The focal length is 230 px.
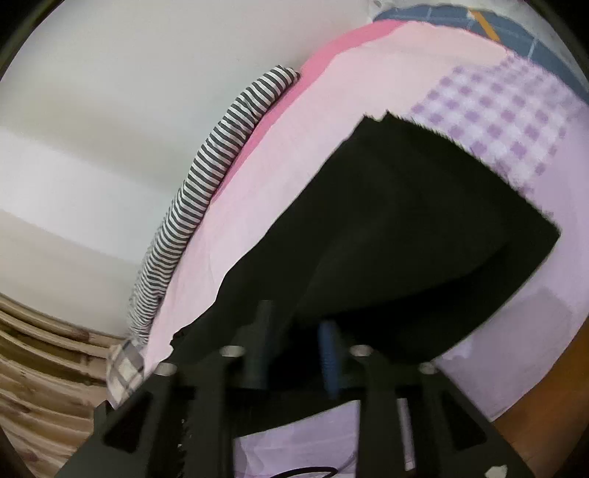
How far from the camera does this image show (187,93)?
42.2 cm

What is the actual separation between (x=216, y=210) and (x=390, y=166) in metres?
0.381

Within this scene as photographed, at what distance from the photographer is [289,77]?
37.4 cm

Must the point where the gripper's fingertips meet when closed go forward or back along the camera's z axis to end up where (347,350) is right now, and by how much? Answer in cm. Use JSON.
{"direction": "back", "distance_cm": 5.2}

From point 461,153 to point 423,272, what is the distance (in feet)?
0.309

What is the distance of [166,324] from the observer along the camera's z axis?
53.1 centimetres

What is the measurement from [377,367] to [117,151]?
71.0 centimetres

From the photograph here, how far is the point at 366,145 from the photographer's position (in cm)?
18.4

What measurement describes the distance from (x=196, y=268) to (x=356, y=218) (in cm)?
38.2

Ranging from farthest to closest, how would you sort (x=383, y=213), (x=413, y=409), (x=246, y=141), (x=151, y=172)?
(x=151, y=172) → (x=246, y=141) → (x=383, y=213) → (x=413, y=409)

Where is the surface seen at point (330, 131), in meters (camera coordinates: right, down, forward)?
(0.045, -0.144, 0.251)

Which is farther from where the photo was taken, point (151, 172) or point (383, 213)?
point (151, 172)

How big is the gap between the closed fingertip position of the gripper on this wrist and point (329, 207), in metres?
0.106

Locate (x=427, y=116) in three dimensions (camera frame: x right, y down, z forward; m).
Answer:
(0.122, -0.121, 0.154)

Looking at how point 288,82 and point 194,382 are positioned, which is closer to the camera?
point 194,382

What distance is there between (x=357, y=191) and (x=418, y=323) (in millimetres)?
112

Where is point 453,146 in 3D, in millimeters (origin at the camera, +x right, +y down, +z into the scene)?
(120, -77, 125)

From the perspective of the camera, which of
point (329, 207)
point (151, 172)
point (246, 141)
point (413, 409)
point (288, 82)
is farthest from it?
point (151, 172)

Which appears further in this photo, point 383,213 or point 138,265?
point 138,265

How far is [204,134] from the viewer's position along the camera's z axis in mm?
514

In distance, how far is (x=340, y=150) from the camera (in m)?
0.207

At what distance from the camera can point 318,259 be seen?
19.2 cm

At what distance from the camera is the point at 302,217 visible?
0.221m

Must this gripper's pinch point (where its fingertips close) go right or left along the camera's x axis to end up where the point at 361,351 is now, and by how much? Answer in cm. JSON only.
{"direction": "right", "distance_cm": 2.4}

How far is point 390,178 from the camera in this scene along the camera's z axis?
0.155 meters

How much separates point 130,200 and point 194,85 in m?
0.387

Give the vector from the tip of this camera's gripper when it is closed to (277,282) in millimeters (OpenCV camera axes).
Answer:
(-16, -3, 91)
